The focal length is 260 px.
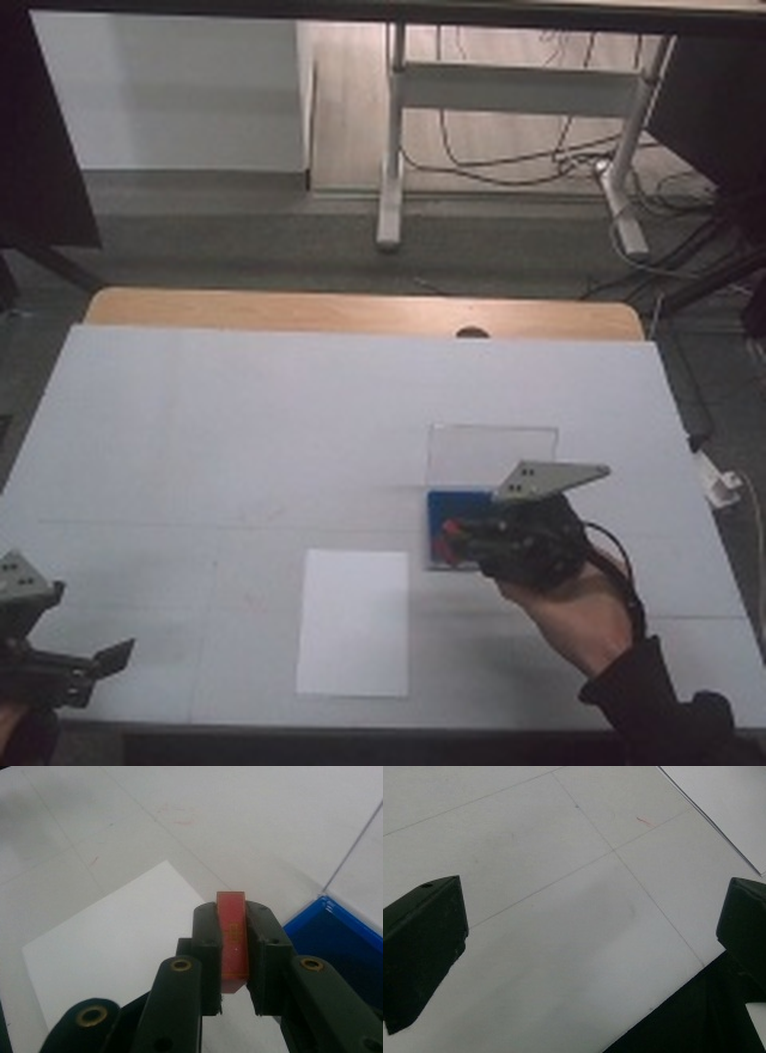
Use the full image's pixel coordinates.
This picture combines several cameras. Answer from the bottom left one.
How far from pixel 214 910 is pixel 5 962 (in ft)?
0.691

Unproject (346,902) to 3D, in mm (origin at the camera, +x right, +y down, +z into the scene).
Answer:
(124, -5, 201)

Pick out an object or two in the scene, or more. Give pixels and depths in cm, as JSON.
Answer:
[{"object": "red block", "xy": [232, 940], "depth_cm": 9.2}]

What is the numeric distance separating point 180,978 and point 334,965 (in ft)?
0.453

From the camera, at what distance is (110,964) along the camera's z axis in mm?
207

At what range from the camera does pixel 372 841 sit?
22.9 cm

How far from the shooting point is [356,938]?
0.169 meters

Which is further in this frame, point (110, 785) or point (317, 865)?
point (110, 785)

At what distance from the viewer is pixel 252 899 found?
0.217m

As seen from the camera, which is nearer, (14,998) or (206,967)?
(206,967)

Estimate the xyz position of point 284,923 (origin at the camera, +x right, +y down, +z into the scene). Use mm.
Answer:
(73, 11, 200)

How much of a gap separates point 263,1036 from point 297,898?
11.1 centimetres

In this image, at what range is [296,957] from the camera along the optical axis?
0.072 metres

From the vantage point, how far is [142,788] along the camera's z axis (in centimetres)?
33.5

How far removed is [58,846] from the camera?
0.297m

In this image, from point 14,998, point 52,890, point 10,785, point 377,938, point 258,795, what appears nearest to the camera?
point 377,938

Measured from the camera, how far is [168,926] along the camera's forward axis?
21.7 centimetres

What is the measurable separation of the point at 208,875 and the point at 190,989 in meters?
0.185
